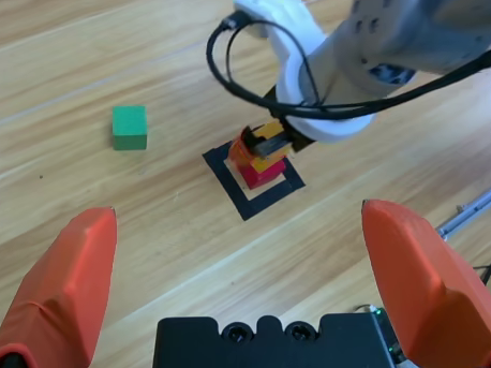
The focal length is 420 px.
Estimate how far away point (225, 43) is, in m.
0.62
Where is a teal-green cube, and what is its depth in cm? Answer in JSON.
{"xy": [131, 130], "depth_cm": 50.1}
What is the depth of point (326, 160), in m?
0.58
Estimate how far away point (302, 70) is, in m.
0.39
